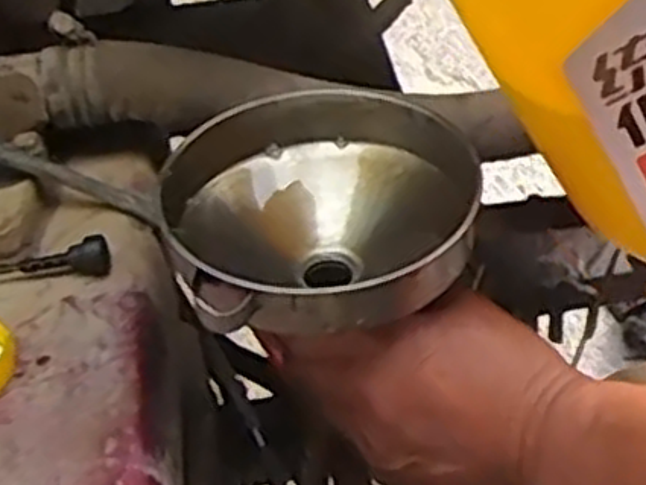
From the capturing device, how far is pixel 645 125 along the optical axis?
407 millimetres

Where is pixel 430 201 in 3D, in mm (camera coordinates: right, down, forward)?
(49, -19, 467)

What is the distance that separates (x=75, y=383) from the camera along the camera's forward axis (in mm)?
442

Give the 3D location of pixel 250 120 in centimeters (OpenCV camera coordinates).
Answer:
(-3.4, -5.7, 48.8)

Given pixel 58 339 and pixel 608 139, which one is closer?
pixel 608 139

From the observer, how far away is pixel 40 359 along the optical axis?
0.453 metres

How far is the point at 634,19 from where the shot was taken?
37.4 cm

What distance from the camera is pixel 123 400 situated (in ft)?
1.429

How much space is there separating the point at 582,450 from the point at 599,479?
0.016 m

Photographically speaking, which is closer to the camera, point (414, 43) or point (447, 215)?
point (447, 215)

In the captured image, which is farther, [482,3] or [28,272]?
[28,272]

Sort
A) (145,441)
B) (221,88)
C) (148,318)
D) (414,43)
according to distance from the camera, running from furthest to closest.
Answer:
(414,43) > (221,88) > (148,318) > (145,441)

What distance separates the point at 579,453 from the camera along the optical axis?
0.397m

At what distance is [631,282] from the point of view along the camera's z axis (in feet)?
2.077

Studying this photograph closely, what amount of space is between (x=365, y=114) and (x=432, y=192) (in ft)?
0.180

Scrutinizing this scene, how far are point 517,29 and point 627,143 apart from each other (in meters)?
0.073

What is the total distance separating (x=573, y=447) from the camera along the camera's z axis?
0.403 meters

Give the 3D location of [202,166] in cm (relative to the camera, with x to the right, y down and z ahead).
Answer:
(-5.5, -3.5, 47.9)

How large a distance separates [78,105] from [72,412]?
0.178 metres

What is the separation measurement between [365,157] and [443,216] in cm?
5.5

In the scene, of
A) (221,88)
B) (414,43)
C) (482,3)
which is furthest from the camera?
(414,43)

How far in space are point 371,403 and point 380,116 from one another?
14.2cm

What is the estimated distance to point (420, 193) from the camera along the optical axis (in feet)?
1.549
